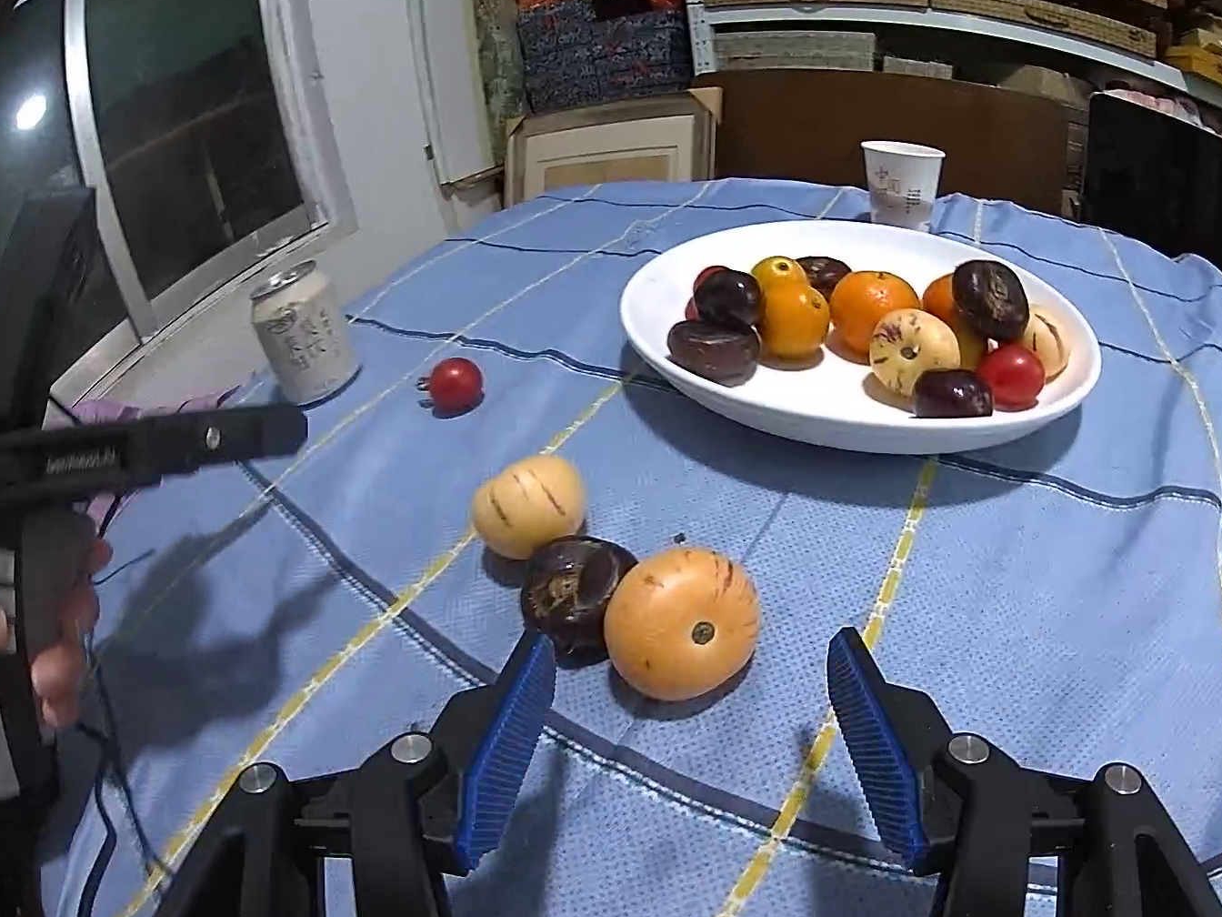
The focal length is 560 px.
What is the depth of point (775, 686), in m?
0.159
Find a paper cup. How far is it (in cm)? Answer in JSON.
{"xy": [905, 175], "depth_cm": 38.6}
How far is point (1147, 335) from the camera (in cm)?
29.9
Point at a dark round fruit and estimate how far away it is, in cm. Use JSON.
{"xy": [990, 297], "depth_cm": 21.5}
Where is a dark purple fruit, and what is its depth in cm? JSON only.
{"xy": [723, 355], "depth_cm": 24.4}
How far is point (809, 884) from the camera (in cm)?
11.4
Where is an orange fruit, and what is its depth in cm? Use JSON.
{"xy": [864, 297], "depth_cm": 25.0}
